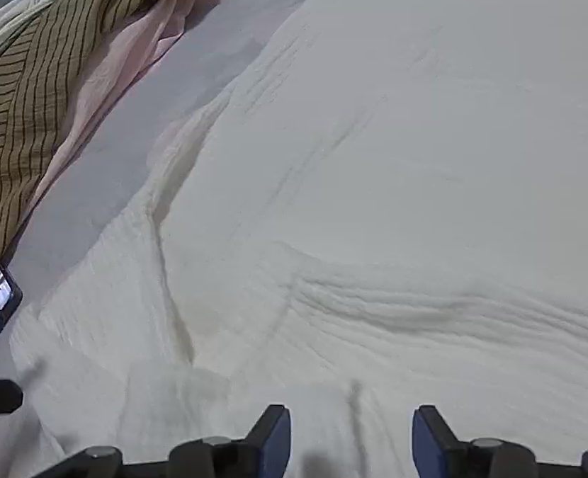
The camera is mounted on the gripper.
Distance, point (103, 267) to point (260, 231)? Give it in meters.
0.126 metres
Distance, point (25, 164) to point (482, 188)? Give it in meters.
0.398 metres
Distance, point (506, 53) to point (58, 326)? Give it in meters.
0.349 metres
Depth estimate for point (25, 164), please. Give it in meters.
0.449 metres
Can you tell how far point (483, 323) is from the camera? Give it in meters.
0.217 metres
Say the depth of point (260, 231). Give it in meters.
0.302 metres
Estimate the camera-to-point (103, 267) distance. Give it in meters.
0.352 metres
